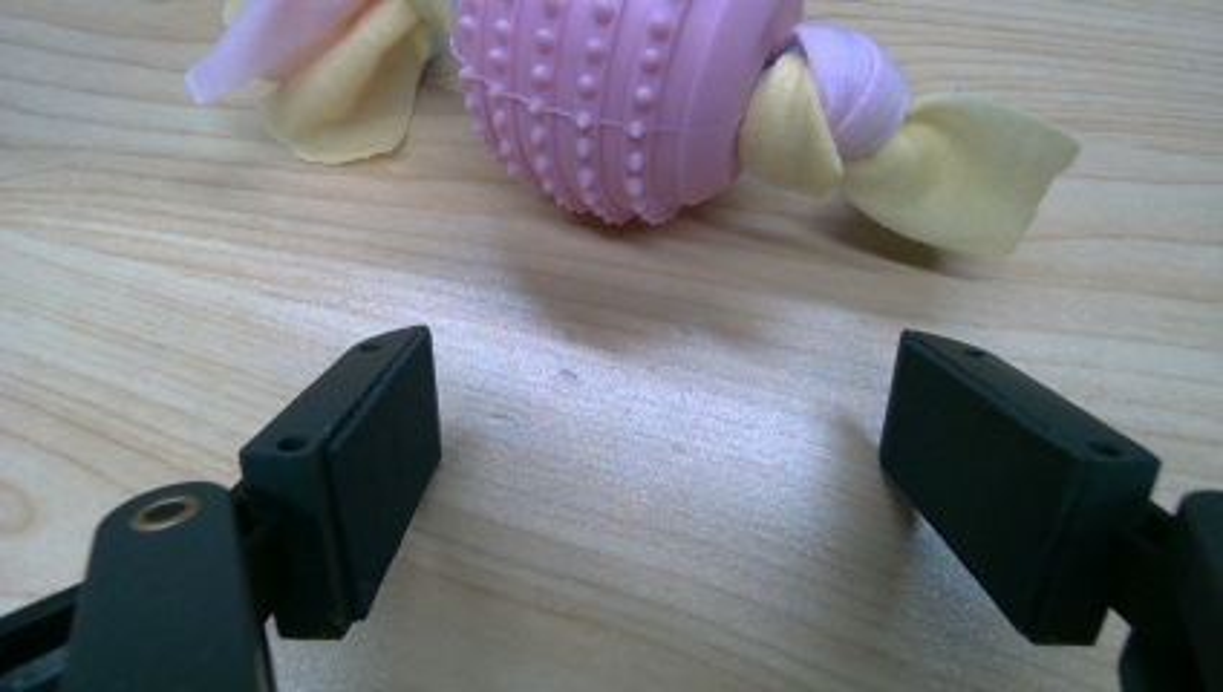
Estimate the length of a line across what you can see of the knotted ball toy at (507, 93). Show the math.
Physical size ~ 14.6 cm
Opposite edges: (195, 67), (1074, 142)
Size in pixels = sqrt((1074 - 195)**2 + (142 - 67)**2) = 882 px
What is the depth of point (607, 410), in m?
0.106
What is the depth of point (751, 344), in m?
0.111
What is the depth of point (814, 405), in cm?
10.6
